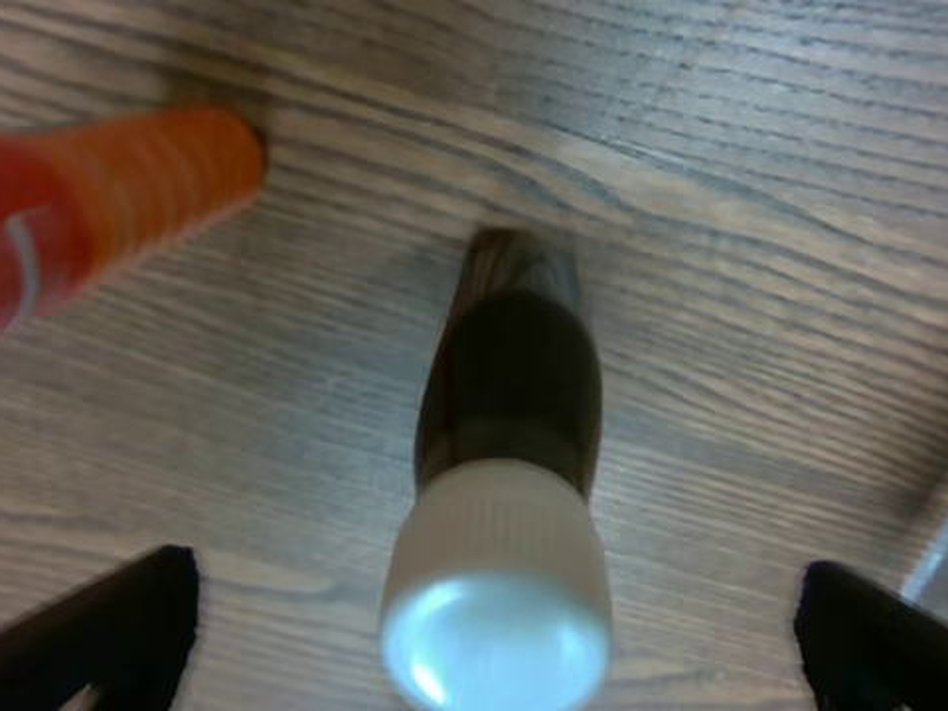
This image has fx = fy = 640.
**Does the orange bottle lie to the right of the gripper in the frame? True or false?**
false

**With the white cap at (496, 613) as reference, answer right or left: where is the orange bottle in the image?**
left

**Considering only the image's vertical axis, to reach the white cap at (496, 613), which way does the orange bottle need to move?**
down

